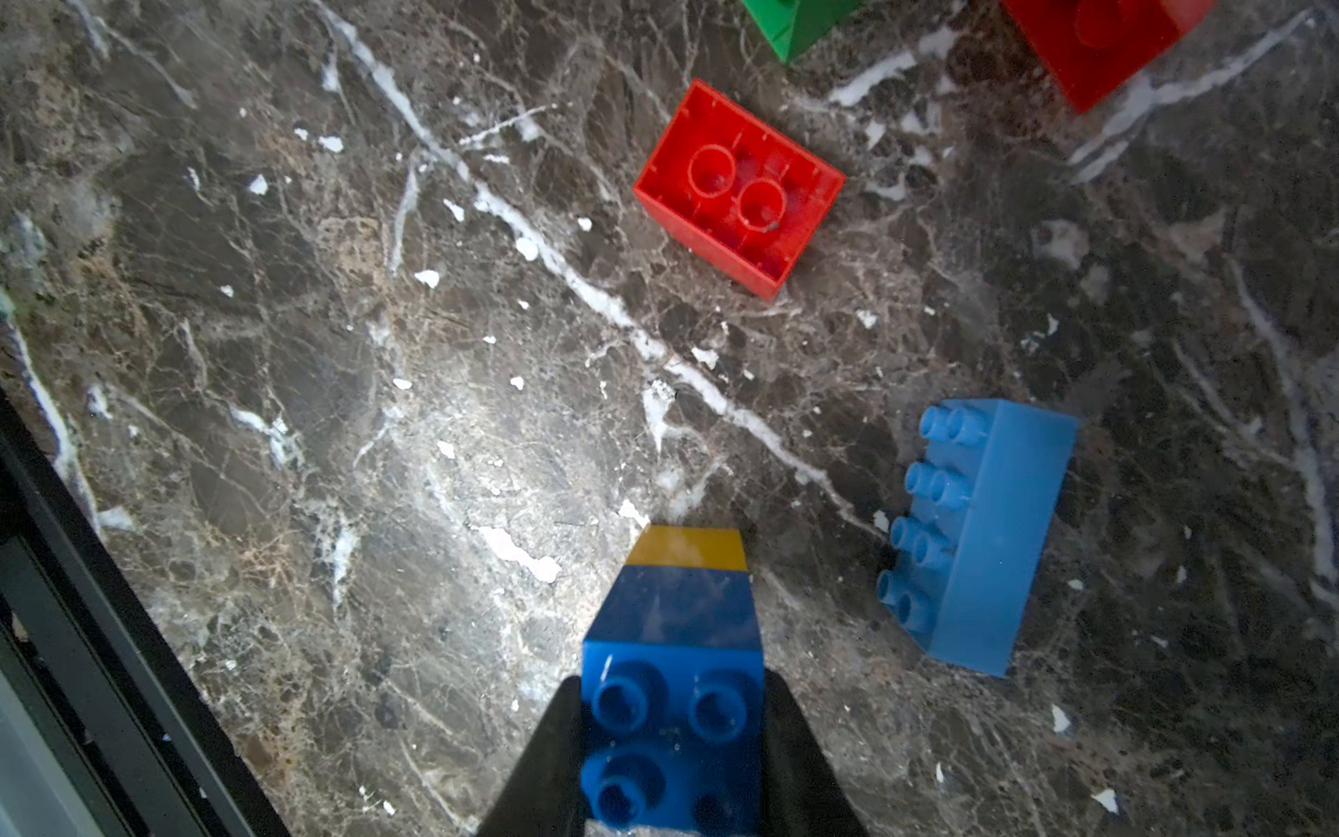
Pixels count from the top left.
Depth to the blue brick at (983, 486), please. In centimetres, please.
11.7
